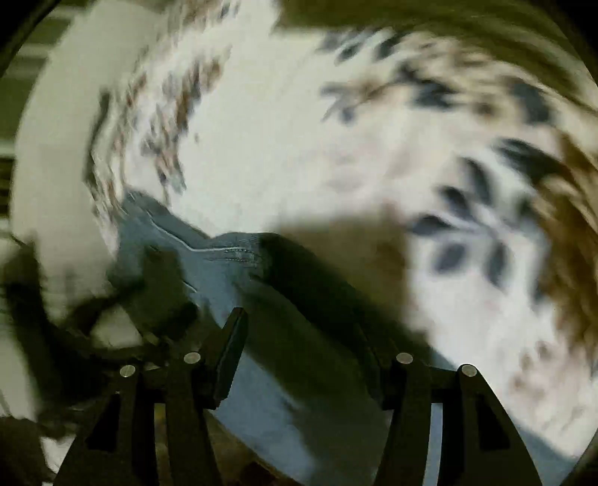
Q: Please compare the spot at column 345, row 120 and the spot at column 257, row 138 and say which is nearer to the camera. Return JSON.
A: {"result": "spot at column 345, row 120"}
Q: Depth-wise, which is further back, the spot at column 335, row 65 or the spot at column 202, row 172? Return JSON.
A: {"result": "spot at column 202, row 172"}
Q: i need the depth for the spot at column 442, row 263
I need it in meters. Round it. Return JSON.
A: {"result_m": 0.12}
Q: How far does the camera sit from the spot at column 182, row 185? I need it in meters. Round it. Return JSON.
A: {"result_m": 0.25}
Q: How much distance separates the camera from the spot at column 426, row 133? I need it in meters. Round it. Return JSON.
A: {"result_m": 0.12}
